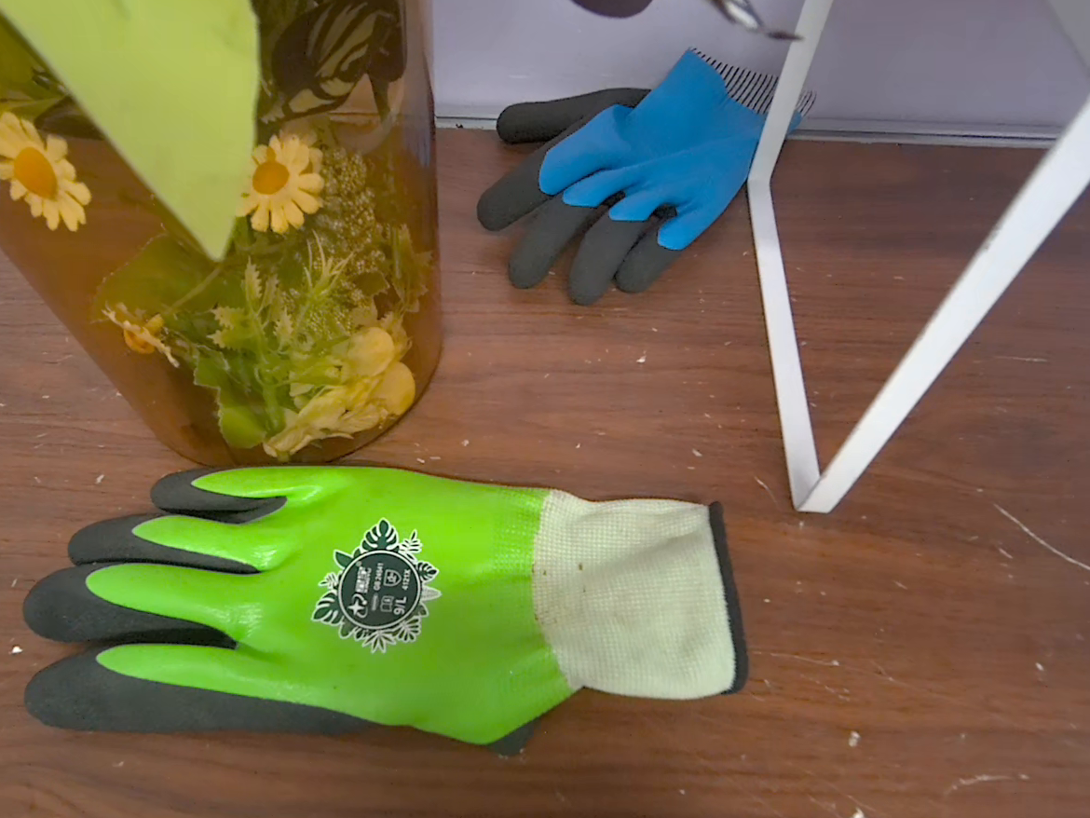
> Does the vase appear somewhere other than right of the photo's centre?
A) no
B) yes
B
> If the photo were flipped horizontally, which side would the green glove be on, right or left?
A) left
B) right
B
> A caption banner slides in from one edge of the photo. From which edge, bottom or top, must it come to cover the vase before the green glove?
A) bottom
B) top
B
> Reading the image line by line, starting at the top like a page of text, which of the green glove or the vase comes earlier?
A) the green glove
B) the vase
B
